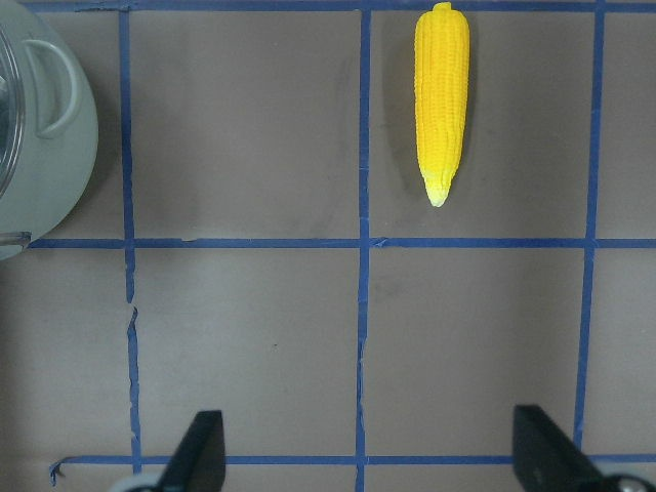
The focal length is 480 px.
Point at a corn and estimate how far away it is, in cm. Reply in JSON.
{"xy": [443, 30], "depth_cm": 43.3}
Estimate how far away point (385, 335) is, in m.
0.505
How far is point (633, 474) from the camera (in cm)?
51.9
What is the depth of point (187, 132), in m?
0.482
